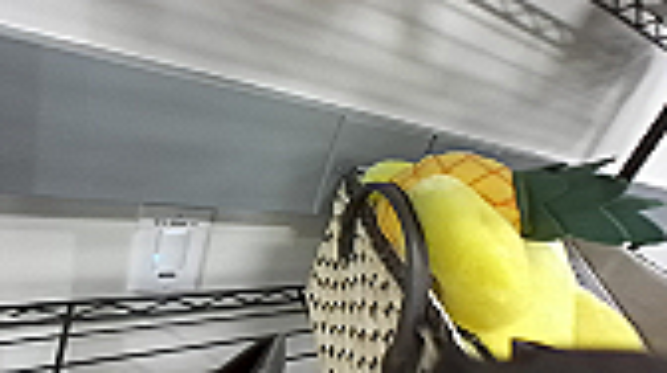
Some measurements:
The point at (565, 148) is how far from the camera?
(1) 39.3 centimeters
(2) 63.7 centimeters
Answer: 2
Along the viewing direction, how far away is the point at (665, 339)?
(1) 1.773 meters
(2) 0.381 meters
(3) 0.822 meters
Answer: 2
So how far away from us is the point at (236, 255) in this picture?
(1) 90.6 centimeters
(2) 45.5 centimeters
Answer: 2
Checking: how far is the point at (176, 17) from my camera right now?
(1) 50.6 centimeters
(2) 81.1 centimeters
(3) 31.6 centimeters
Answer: 3
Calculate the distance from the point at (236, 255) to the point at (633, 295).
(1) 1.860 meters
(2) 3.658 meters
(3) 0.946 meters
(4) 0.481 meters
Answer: 4
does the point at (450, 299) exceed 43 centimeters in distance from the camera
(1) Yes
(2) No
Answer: 2
